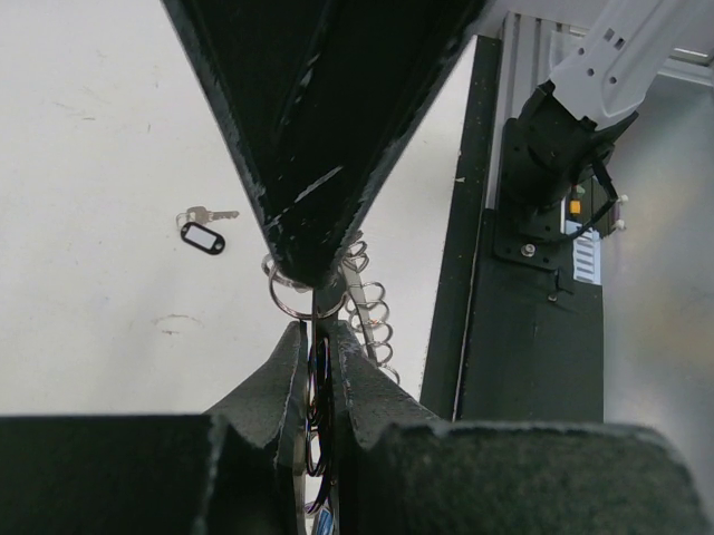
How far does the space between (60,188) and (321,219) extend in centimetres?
48.9

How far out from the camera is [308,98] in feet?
0.296

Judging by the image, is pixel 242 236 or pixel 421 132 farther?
pixel 421 132

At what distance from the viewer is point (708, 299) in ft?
1.706

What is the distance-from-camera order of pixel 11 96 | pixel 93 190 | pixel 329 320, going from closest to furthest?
pixel 329 320 → pixel 93 190 → pixel 11 96

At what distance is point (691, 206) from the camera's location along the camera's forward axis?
1.883 ft

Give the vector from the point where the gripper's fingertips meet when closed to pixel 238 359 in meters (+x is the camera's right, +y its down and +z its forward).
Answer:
(-0.097, 0.062, 0.278)

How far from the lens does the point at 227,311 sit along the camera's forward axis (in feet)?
1.461

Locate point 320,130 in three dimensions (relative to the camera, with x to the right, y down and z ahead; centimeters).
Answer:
(-0.7, -2.6, 9.2)

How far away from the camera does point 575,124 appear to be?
1.485ft

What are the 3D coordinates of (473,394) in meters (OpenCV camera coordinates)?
(0.105, 0.115, 0.444)

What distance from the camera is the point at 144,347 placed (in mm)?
421

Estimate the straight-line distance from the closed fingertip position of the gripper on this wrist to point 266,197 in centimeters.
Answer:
5.9

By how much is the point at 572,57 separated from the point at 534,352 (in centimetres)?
27.1

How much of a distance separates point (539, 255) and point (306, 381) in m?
0.459

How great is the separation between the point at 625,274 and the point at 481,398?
21.7 centimetres

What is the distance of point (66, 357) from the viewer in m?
0.408

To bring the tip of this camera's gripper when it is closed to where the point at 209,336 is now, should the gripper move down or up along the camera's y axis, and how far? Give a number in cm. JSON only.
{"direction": "down", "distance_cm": 4.2}

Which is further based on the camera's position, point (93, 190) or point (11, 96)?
point (11, 96)

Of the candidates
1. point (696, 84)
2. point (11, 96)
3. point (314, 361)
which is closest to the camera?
point (314, 361)

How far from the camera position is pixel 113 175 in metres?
0.496

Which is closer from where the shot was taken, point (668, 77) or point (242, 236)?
point (242, 236)

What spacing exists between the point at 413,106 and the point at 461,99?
56.0cm

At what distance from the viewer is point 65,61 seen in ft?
1.829

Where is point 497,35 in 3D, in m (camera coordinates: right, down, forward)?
(0.200, -0.334, 0.707)

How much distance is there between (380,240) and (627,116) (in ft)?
0.809

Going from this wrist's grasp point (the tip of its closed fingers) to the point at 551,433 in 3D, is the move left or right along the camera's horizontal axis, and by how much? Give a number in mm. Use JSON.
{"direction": "right", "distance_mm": 24}
